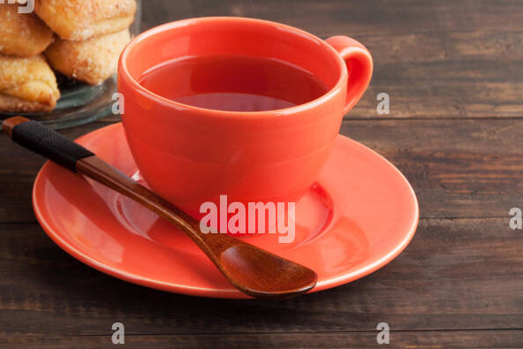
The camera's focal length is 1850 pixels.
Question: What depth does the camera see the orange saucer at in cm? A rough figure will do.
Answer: 72 cm.

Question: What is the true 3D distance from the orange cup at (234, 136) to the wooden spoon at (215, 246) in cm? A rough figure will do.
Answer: 4 cm.

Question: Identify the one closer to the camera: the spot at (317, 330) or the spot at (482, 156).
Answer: The spot at (317, 330).

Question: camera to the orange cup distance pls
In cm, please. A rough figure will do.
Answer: 71 cm.

